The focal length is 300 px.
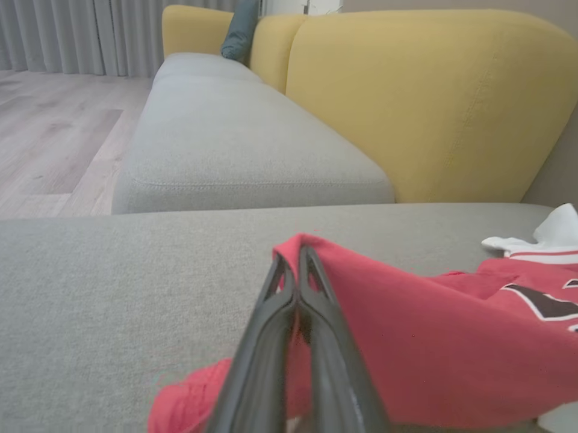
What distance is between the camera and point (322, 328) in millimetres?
70

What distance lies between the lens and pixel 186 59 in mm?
1872

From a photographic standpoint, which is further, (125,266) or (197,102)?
(197,102)

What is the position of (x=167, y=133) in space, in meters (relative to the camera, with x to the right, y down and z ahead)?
(-0.253, -0.172, 0.622)

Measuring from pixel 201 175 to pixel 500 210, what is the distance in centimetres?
50.7

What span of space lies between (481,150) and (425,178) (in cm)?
11.5

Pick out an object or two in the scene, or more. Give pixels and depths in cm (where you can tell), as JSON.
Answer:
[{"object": "backrest", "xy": [427, 102], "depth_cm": 60.4}, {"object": "garment", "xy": [451, 349]}]

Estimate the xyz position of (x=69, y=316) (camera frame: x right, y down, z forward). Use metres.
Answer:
(-0.154, 0.070, 0.202)

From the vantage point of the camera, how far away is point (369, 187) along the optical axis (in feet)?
2.012

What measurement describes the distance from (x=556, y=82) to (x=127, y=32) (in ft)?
11.449

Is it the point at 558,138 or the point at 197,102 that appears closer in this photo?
the point at 558,138

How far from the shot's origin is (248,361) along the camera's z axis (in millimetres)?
60

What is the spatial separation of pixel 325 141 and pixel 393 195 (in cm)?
20.8

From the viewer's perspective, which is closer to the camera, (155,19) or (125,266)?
(125,266)

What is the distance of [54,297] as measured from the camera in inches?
8.49

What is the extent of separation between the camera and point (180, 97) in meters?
0.903

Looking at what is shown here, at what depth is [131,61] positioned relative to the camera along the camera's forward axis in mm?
3029

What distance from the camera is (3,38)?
8.623 feet
